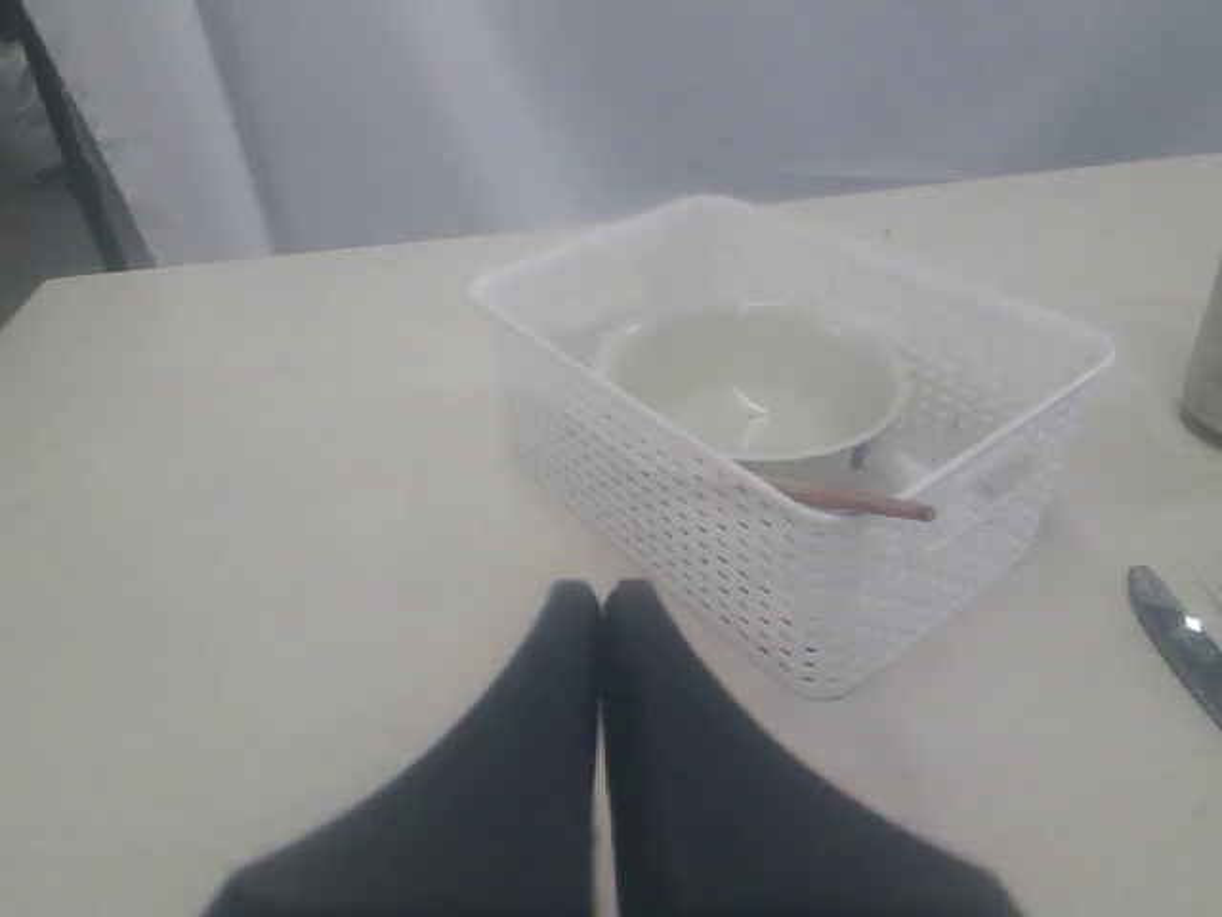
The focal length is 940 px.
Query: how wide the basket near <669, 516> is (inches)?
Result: Approximately 9.6 inches.
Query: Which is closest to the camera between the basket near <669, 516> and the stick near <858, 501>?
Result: Looks like the stick.
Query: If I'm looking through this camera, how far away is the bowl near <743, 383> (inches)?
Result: Close to 18.6 inches.
